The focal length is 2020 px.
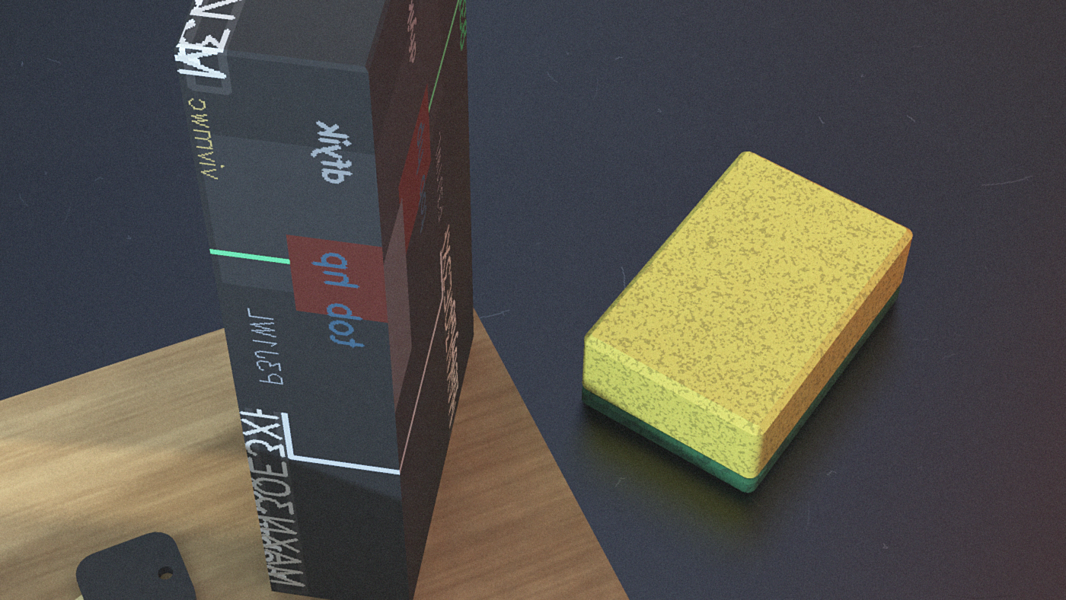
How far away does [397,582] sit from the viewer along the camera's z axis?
0.516m

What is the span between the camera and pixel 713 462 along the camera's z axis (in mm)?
551

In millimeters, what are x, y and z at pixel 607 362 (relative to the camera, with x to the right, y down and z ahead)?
(20, 17, 548)

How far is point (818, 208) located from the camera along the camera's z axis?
57.7 centimetres

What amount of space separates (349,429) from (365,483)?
22 millimetres

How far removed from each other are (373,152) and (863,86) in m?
0.297

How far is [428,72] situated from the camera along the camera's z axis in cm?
44.1

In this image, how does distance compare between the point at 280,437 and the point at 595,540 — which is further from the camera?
the point at 595,540

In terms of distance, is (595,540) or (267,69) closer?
(267,69)

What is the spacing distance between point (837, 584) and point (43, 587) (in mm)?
210

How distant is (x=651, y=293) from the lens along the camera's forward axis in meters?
0.557

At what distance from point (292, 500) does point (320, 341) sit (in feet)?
0.222

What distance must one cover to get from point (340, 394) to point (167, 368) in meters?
0.136

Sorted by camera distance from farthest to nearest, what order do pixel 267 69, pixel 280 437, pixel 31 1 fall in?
pixel 31 1, pixel 280 437, pixel 267 69

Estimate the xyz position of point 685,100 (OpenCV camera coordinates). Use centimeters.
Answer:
(4.9, -6.4, 64.5)

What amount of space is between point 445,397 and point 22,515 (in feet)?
0.391

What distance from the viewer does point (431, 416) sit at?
0.517 meters

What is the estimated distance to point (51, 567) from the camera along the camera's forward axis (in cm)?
53.5

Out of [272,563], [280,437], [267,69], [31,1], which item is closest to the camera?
[267,69]

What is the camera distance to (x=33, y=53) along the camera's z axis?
65.6 centimetres

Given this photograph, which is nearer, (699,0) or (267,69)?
(267,69)

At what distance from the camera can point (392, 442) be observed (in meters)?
0.467

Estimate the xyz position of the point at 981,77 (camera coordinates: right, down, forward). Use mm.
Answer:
(145, -72, 653)
